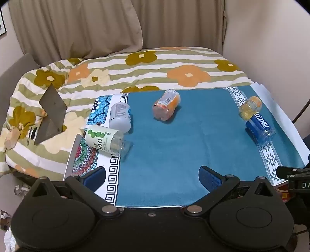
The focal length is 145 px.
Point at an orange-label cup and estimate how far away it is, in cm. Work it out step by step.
Pixel: (166, 108)
Edges: (157, 99), (174, 110)
Size in the image = √((174 − 157)² + (110 − 99)²) = 20 px
Actual size ≈ 5.5 cm
Depth = focal length × actual size / size in the image = 145 × 5.5 / 20 = 39.9 cm
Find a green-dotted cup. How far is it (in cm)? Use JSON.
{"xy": [107, 142], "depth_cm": 32.0}
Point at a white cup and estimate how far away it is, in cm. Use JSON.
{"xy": [120, 117], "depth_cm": 36.4}
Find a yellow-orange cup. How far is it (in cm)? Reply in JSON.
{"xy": [250, 108], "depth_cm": 35.5}
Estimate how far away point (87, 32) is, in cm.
106.2
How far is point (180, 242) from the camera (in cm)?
4.2
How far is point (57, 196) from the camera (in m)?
0.064
